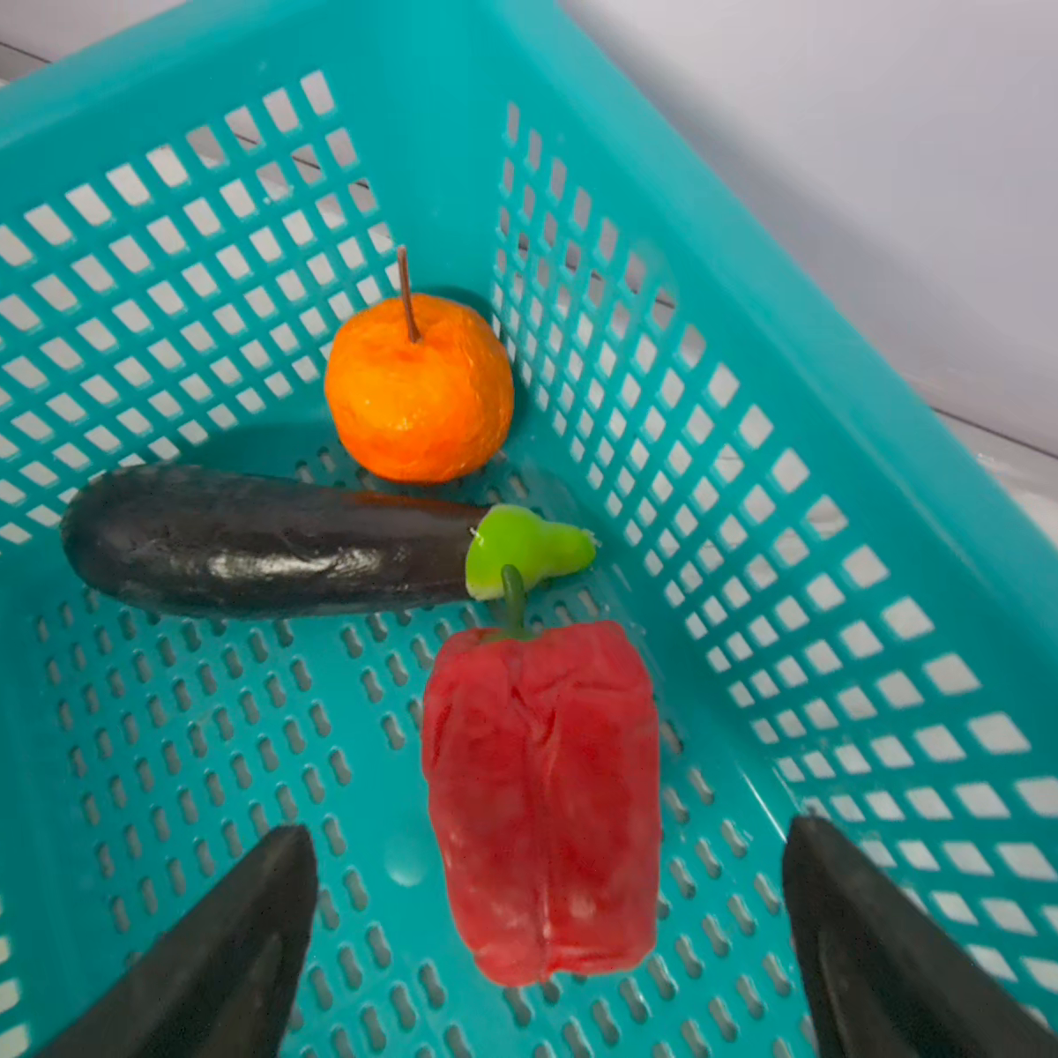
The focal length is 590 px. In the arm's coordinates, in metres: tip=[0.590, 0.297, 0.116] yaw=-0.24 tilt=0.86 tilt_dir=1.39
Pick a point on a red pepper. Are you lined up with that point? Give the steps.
Red pepper: at (538, 707)
Where the gripper would land if lowered vertically: (547, 831)
Gap right in the image ≈ -0.002 m
Gap up in the image ≈ 0.023 m
Image right, in the arm's axes = (cos(yaw), sin(yaw)) = (cos(-0.24), sin(-0.24)) = (0.971, -0.238)
Image up, in the arm's axes = (-sin(yaw), cos(yaw)) = (0.238, 0.971)
Move = gap right · image right + gap up · image up = -0.002 · (0.971, -0.238) + 0.023 · (0.238, 0.971) = (0.004, 0.023) m
Target = tip + move = (0.590, 0.297) + (0.004, 0.023) = (0.594, 0.320) m
Length of the move = √(0.004² + 0.023²) = 0.023 m
Lined up (within 0.02 m)? 0.023 ≥ 0.02, so no
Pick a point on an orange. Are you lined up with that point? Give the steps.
Orange: at (420, 398)
Where the gripper would land if lowered vertically: (547, 831)
Gap right in the image ≈ -0.036 m
Gap up in the image ≈ 0.106 m
Image right, in the arm's axes = (cos(yaw), sin(yaw)) = (cos(-0.24), sin(-0.24)) = (0.971, -0.238)
Image up, in the arm's axes = (-sin(yaw), cos(yaw)) = (0.238, 0.971)
Move = gap right · image right + gap up · image up = -0.036 · (0.971, -0.238) + 0.106 · (0.238, 0.971) = (-0.010, 0.111) m
Target = tip + move = (0.590, 0.297) + (-0.010, 0.111) = (0.580, 0.408) m
Length of the move = √((-0.010)² + 0.111²) = 0.111 m
Lined up (within 0.02 m)? 0.111 ≥ 0.02, so no
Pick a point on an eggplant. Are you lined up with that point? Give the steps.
Eggplant: at (197, 541)
Where the gripper would land if lowered vertically: (547, 831)
Gap right in the image ≈ -0.100 m
Gap up in the image ≈ 0.068 m
Image right, in the arm's axes = (cos(yaw), sin(yaw)) = (cos(-0.24), sin(-0.24)) = (0.971, -0.238)
Image up, in the arm's axes = (-sin(yaw), cos(yaw)) = (0.238, 0.971)
Move = gap right · image right + gap up · image up = -0.100 · (0.971, -0.238) + 0.068 · (0.238, 0.971) = (-0.081, 0.090) m
Target = tip + move = (0.590, 0.297) + (-0.081, 0.090) = (0.509, 0.387) m
Length of the move = √((-0.081)² + 0.090²) = 0.121 m
Lined up (within 0.02 m)? 0.121 ≥ 0.02, so no
